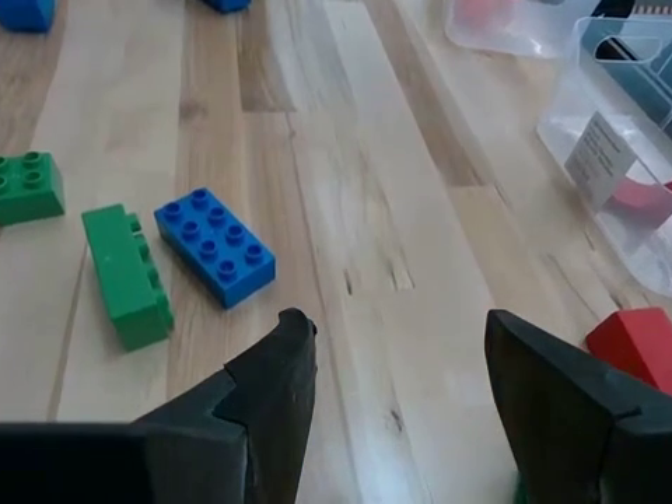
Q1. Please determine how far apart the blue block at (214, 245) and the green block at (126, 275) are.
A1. 4.4 centimeters

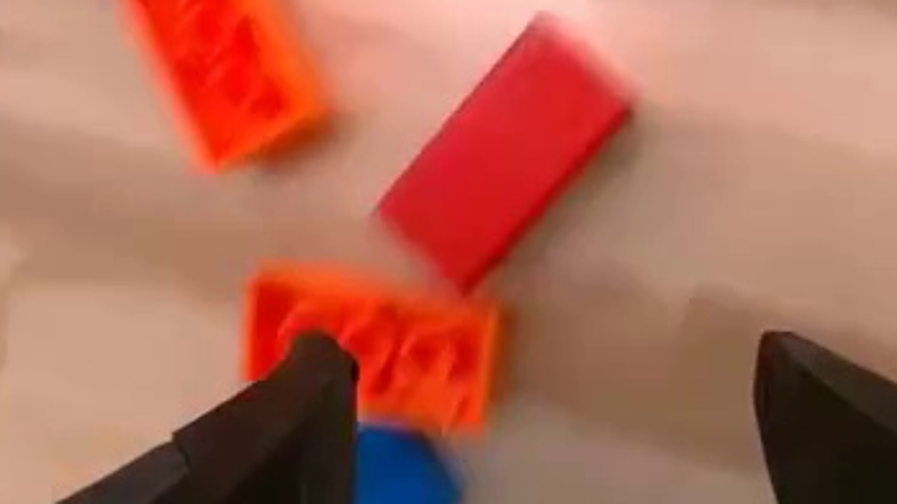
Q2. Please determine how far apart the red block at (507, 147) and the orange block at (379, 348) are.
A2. 6.1 centimeters

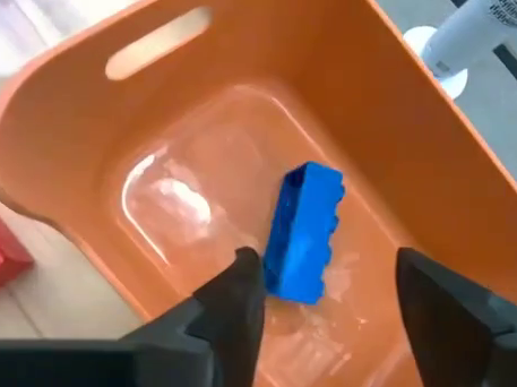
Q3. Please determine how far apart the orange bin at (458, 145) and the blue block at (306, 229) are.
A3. 7.8 centimeters

